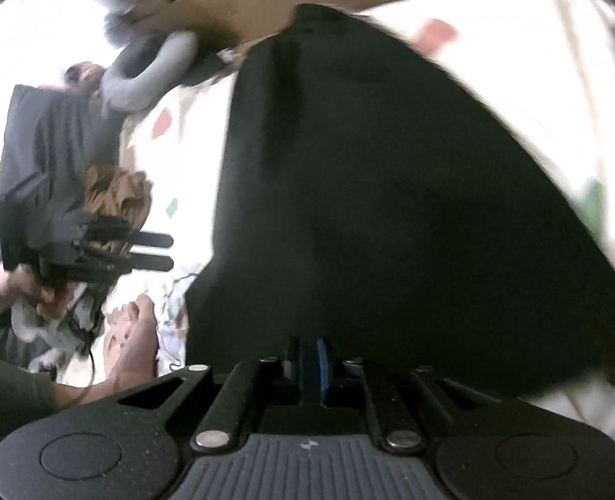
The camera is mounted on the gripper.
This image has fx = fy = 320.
Can you tell me whether pixel (165,240) or the crumpled brown cloth seen at (115,199) is closer to the camera? Tell me briefly.
Pixel (165,240) is nearer the lens.

Is pixel (270,465) nearer to the point the photo was taken from than pixel (516,201)?
yes

Which one is less deep in the scene, pixel (444,281) or pixel (222,107)? Tell me briefly.
That's pixel (444,281).

